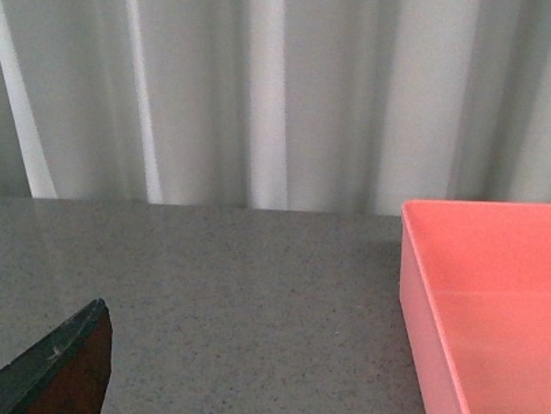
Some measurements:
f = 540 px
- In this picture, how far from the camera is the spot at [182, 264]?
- 0.602 meters
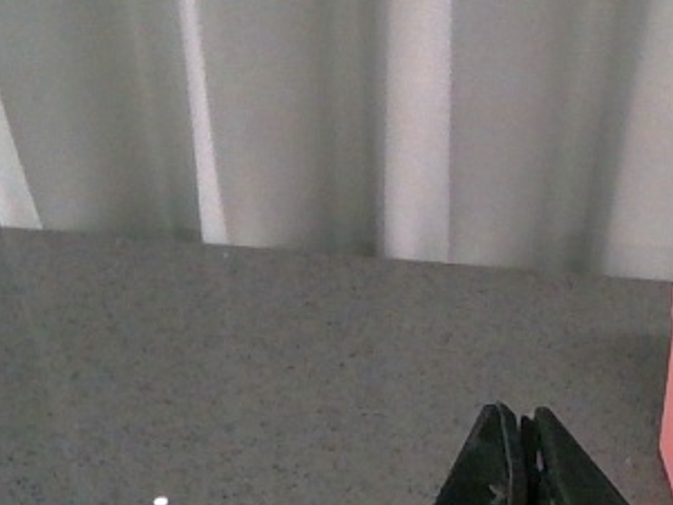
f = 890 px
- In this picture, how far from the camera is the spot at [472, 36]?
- 0.550 meters
